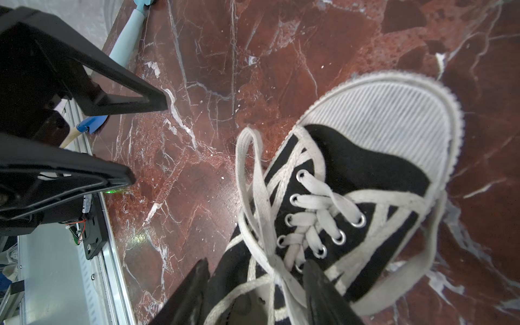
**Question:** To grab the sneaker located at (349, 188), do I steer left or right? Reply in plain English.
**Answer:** The sneaker located at (349, 188) lies to the gripper's right.

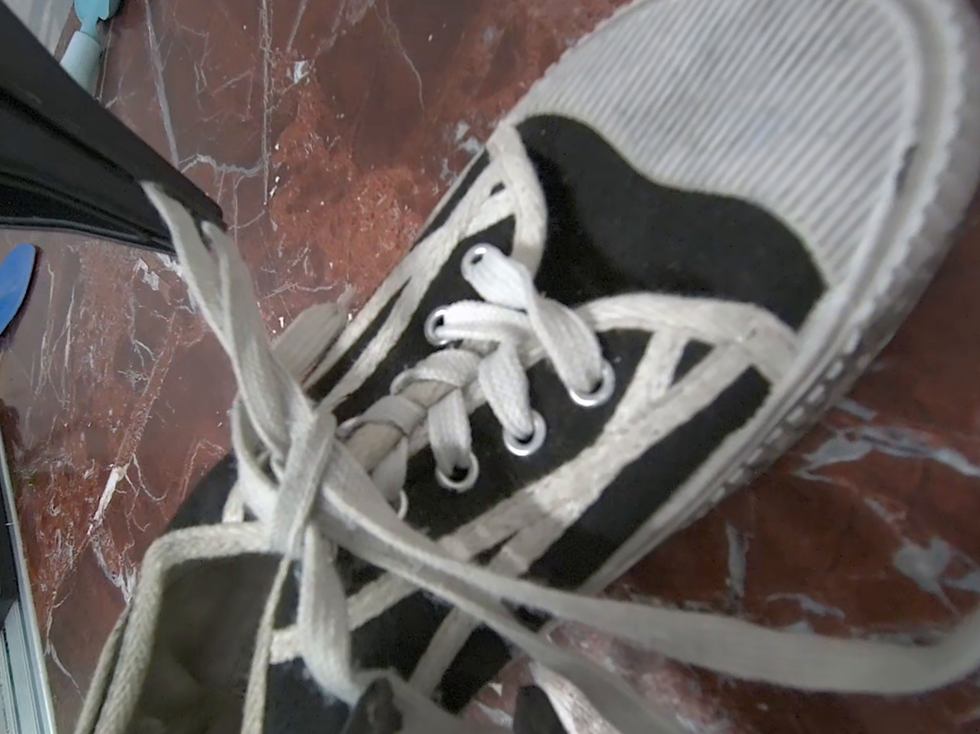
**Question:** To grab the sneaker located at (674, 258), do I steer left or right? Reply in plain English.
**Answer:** The sneaker located at (674, 258) lies to the gripper's right.

